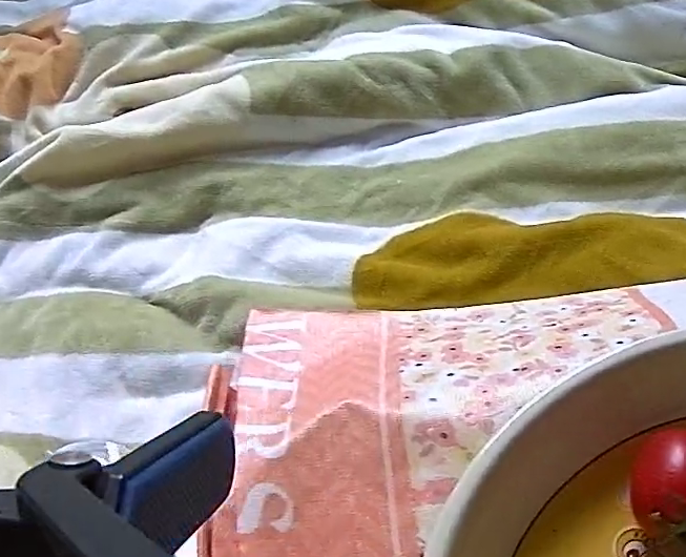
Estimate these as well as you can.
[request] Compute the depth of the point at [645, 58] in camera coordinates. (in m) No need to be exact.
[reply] roughly 0.67 m
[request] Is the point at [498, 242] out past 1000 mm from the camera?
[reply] no
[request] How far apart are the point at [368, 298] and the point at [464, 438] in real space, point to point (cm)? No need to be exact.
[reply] roughly 31 cm
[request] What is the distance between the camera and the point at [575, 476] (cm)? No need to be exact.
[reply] roughly 24 cm
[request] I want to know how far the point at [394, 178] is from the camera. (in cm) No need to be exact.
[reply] roughly 65 cm
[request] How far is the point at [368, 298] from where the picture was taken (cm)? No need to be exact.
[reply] roughly 57 cm
